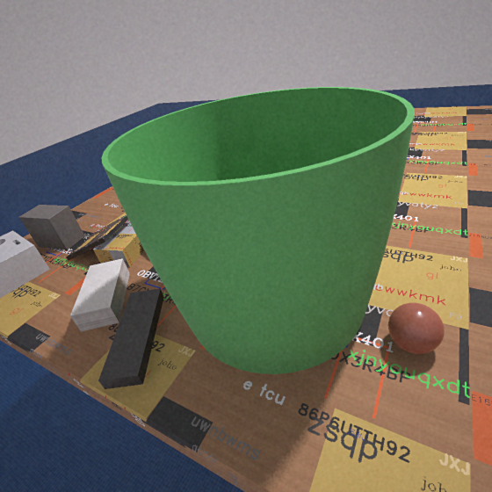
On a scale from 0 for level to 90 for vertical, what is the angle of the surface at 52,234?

about 90 deg

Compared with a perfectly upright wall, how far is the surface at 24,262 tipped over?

about 0 deg

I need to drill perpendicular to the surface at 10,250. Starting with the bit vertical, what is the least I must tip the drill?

about 1 deg

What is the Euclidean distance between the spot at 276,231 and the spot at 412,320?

about 15.0 cm

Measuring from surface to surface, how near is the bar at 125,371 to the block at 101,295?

about 1.0 cm

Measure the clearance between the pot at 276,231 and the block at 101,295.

about 7.4 cm

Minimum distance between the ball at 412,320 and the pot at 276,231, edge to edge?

about 1.8 cm

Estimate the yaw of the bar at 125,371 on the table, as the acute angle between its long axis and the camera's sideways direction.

about 87 deg

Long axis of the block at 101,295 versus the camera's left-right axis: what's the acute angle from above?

about 80 deg

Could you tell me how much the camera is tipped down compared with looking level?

about 35 deg

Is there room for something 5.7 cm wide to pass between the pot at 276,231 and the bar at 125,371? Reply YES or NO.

NO

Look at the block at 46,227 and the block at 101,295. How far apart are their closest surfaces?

about 11.8 cm

